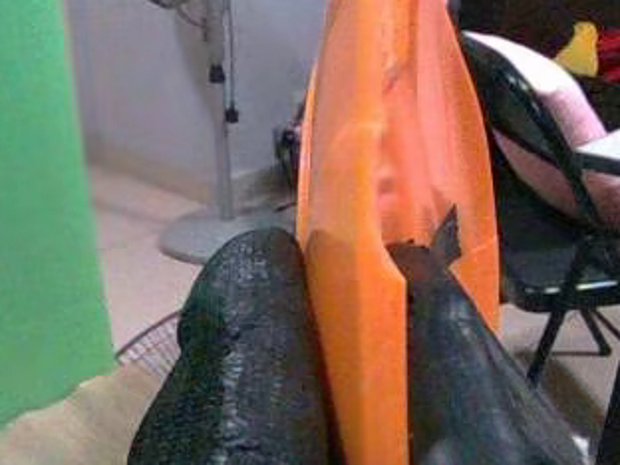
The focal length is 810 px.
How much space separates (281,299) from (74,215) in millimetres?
309

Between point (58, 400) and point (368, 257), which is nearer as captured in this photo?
point (368, 257)

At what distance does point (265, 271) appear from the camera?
0.245 feet

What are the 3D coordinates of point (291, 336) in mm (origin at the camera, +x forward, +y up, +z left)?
(68, -9, 2)

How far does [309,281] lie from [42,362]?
328mm

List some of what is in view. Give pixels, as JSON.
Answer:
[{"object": "plate", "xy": [382, 136]}]

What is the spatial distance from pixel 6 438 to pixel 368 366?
0.34 metres

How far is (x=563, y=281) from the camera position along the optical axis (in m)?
1.09

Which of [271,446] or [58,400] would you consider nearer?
[271,446]

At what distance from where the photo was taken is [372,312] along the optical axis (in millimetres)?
68

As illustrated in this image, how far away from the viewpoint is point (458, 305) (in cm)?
6.8

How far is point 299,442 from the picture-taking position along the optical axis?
60mm

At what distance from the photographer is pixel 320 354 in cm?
7.1

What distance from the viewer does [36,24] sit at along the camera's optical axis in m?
0.32

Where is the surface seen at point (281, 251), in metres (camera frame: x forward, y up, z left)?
(0.079, -0.002, 0.003)

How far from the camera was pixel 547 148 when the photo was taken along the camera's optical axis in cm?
106.4
